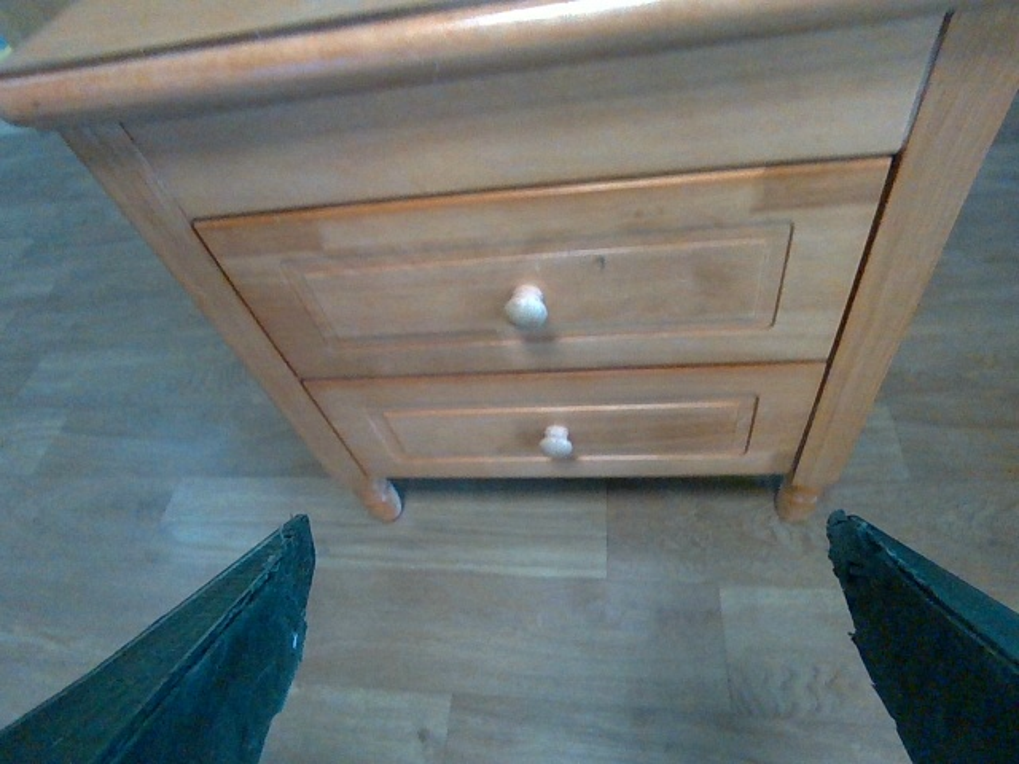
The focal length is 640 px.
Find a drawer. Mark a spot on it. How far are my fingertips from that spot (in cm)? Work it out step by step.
Where the fingertips would meet: pixel (560, 532), depth: about 10.0 cm
Drawer: pixel (720, 420), depth: about 47.2 cm
Forward = object depth - fingertip depth = 47.2 - 10.0 = 37.2 cm
Right of the fingertips: about 14.9 cm
Down from the fingertips: about 0.1 cm
Total distance = sqrt(forward^2 + right^2 + down^2) = sqrt(37.2^2 + 14.9^2 + 0.1^2) = 40.1 cm
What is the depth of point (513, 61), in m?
0.261
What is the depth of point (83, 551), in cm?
73.4
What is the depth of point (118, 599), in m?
0.686
